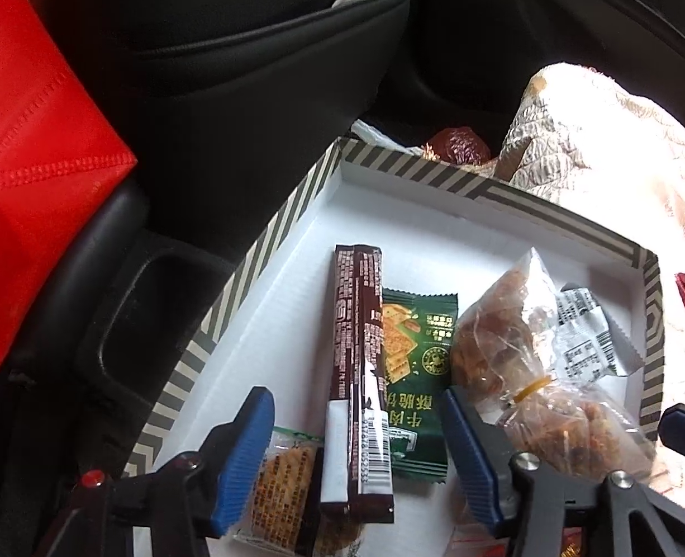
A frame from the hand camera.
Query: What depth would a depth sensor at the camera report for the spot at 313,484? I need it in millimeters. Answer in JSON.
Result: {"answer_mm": 113}
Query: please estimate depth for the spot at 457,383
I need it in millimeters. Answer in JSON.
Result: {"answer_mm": 137}
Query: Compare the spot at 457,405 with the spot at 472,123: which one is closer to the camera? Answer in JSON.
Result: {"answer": "spot at 457,405"}
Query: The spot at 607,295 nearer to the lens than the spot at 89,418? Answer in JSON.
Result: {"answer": false}
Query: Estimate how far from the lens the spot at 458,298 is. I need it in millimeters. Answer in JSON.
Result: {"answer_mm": 180}
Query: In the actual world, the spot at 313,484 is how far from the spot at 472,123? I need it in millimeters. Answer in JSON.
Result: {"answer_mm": 683}
